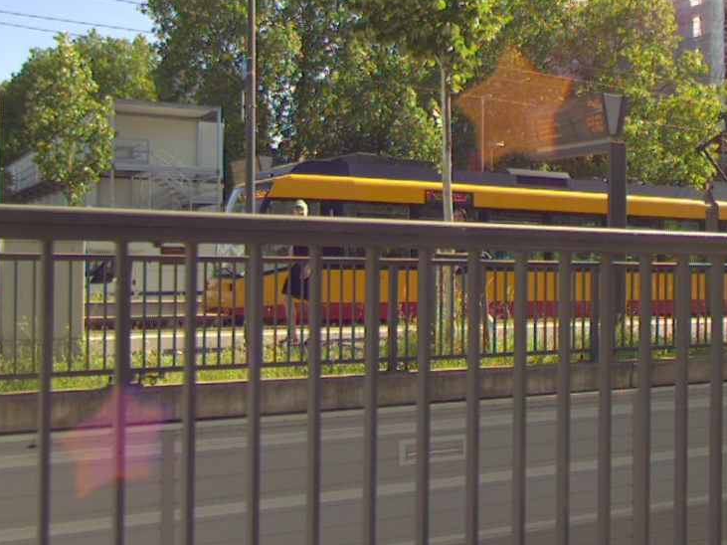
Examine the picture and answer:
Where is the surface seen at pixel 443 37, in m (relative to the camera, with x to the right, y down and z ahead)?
(0.82, -2.34, 10.08)

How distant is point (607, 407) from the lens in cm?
998

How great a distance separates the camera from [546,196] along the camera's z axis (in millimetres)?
21951

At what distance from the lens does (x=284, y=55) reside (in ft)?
177

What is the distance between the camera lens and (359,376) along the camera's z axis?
8.60m

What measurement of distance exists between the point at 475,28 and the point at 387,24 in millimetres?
1145

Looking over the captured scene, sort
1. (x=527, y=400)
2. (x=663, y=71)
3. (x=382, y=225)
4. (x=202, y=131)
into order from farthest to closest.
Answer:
(x=663, y=71)
(x=202, y=131)
(x=527, y=400)
(x=382, y=225)

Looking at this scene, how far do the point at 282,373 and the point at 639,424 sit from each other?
4.12 meters

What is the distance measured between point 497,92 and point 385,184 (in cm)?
3553

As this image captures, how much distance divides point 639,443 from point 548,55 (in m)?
47.5

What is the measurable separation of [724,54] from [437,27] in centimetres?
6596

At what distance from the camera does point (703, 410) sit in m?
10.7

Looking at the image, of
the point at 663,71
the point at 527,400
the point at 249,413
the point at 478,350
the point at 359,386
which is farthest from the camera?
the point at 663,71

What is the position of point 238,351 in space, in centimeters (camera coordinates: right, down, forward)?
(-129, 78, 1008)

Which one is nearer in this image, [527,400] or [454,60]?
[527,400]

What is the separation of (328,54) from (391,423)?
2003 inches

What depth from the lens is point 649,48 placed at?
2118 inches

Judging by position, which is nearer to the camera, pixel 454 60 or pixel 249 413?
pixel 249 413

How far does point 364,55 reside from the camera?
2229 inches

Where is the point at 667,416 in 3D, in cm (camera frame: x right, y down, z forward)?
(323, 147, 1042)

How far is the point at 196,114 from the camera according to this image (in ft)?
152

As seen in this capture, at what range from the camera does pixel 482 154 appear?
51.9 meters

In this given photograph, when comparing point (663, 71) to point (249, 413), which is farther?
point (663, 71)
